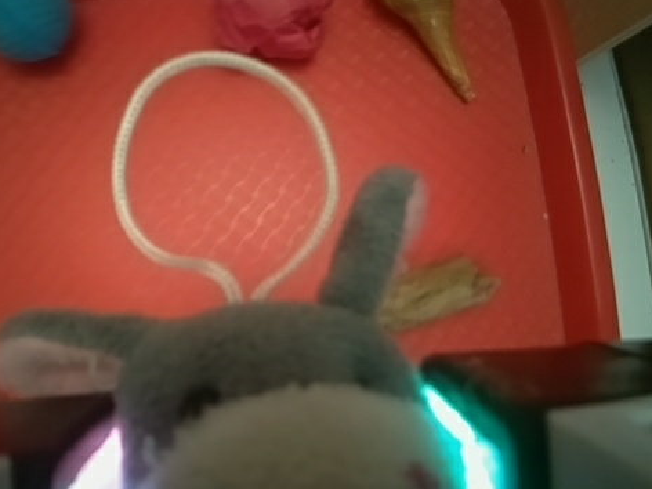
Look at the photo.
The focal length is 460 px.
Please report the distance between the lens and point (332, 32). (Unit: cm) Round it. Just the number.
21

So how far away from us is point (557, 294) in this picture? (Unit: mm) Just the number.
224

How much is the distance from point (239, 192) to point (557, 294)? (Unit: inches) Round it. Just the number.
6

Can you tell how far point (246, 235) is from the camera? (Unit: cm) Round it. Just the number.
20

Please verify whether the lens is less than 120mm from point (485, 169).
No

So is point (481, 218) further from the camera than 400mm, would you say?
No

